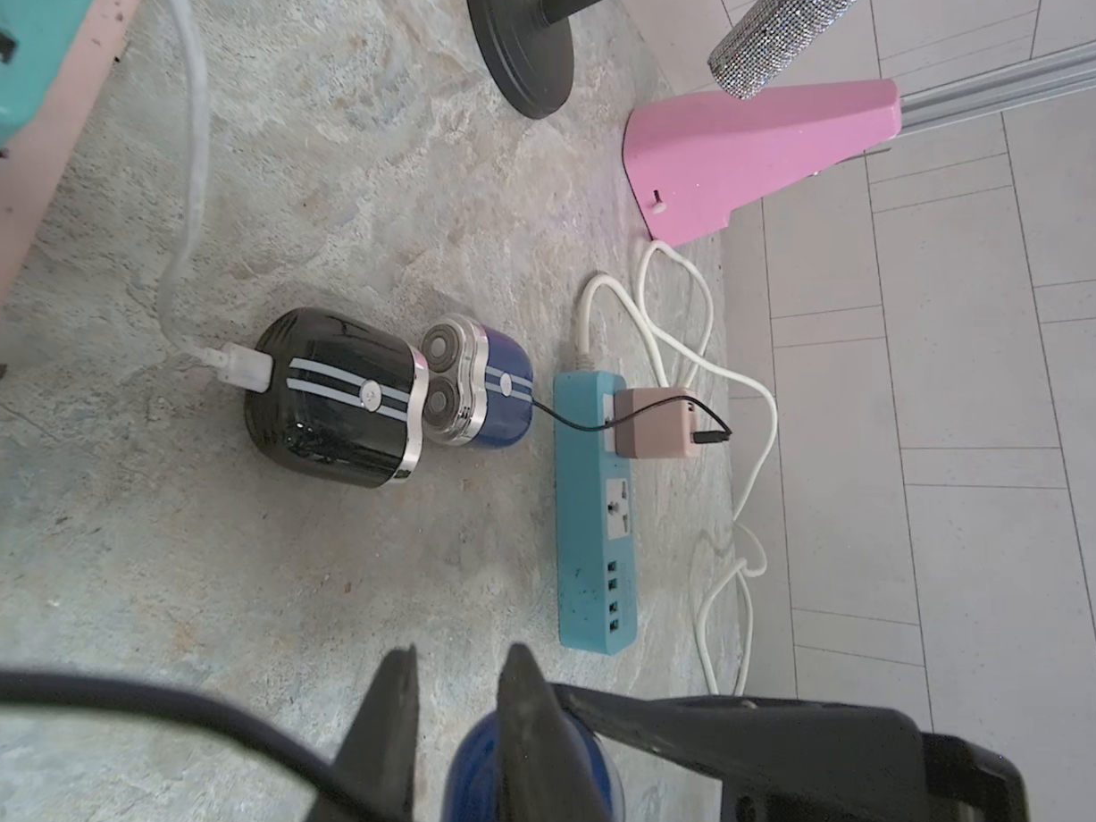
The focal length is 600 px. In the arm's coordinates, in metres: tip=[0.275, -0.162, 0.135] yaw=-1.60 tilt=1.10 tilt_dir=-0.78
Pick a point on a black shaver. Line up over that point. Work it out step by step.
Black shaver: pixel (334, 405)
Going straight down, the gripper lands at: (115, 591)
Error right in the image: about 0.054 m
Error up in the image: about 0.052 m
Image right, in the arm's axes = (cos(yaw), sin(yaw)) = (cos(-1.60), sin(-1.60)) = (-0.029, -1.000)
Image up, in the arm's axes = (-sin(yaw), cos(yaw)) = (1.000, -0.029)
Move = error right * image right + error up * image up = 0.054 * (-0.029, -1.000) + 0.052 * (1.000, -0.029) = (0.050, -0.056) m
Goal = tip + move = (0.275, -0.162) + (0.050, -0.056) = (0.325, -0.218) m
Distance to move = sqrt(0.050^2 + (-0.056)^2) = 0.075 m
Lined up to begin with (within 0.02 m)? 0.075 >= 0.02, so no
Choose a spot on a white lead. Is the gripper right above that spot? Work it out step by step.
White lead: pixel (199, 121)
Going straight down, the gripper lands at: (115, 591)
Error right in the image: about 0.002 m
Error up in the image: about 0.131 m
Image right, in the arm's axes = (cos(yaw), sin(yaw)) = (cos(-1.60), sin(-1.60)) = (-0.029, -1.000)
Image up, in the arm's axes = (-sin(yaw), cos(yaw)) = (1.000, -0.029)
Move = error right * image right + error up * image up = 0.002 * (-0.029, -1.000) + 0.131 * (1.000, -0.029) = (0.131, -0.006) m
Goal = tip + move = (0.275, -0.162) + (0.131, -0.006) = (0.406, -0.168) m
Distance to move = sqrt(0.131^2 + (-0.006)^2) = 0.131 m
Lined up (within 0.02 m)? 0.131 >= 0.02, so no
